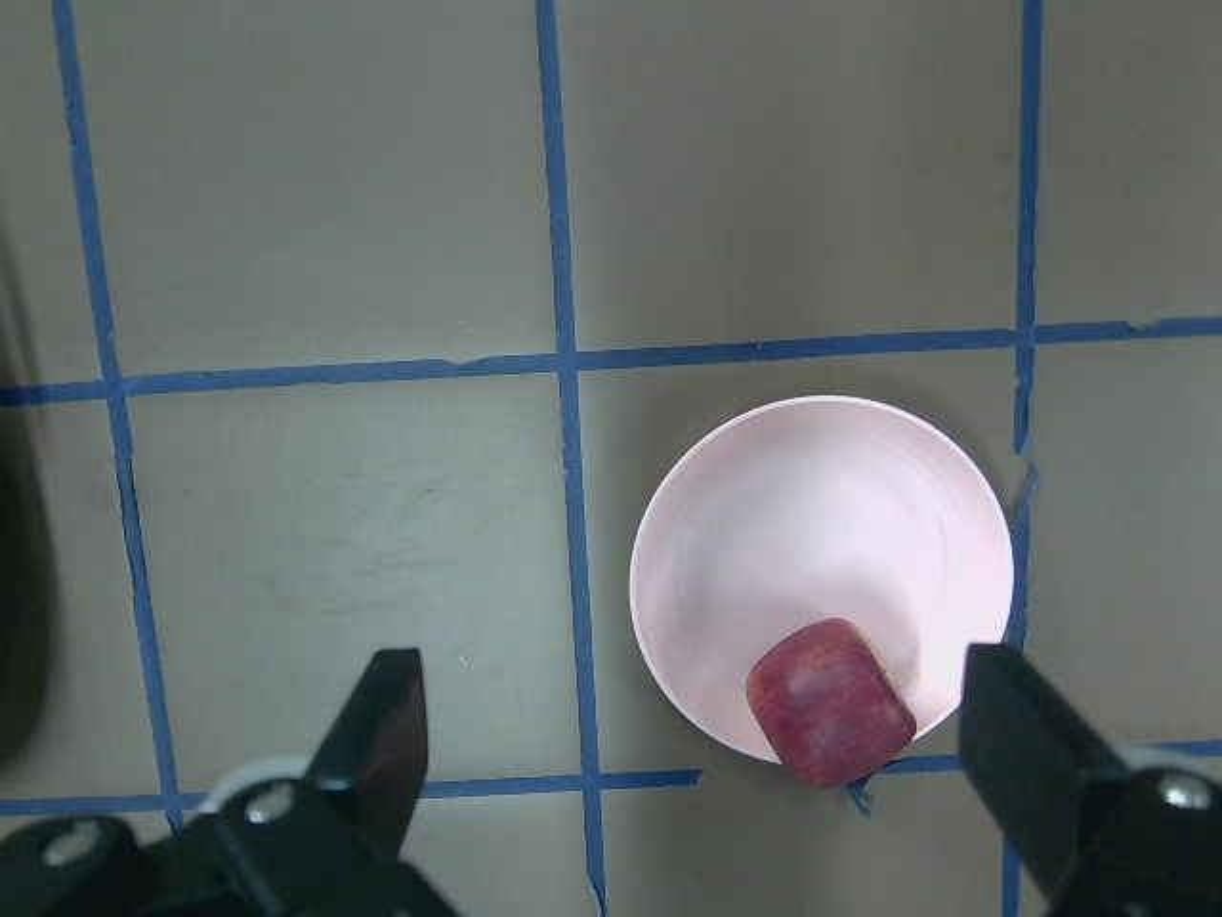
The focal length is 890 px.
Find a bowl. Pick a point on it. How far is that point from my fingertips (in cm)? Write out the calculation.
Where the fingertips would meet: at (690, 672), depth ~ 15.9 cm
Bowl: at (821, 507), depth ~ 47.6 cm
Forward = object depth - fingertip depth = 47.6 - 15.9 = 31.7 cm
Right of the fingertips ~ 9.3 cm
Down from the fingertips ~ -1.1 cm
Total distance = sqrt(forward**2 + right**2 + down**2) = sqrt(31.7**2 + 9.3**2 + (-1.1)**2) = 33.1 cm
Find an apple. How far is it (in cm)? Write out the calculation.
Pixel: (833, 717)
Opposite edges: (786, 637), (868, 775)
Size in the image = sqrt((868 - 786)**2 + (775 - 637)**2) = 161 px
Real size ~ 7.5 cm
Depth = focal length * real size / size in the image = 890 * 7.5 / 161 = 41.5 cm
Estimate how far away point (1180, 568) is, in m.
0.487
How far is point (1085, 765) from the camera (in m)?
0.108
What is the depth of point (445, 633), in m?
0.491
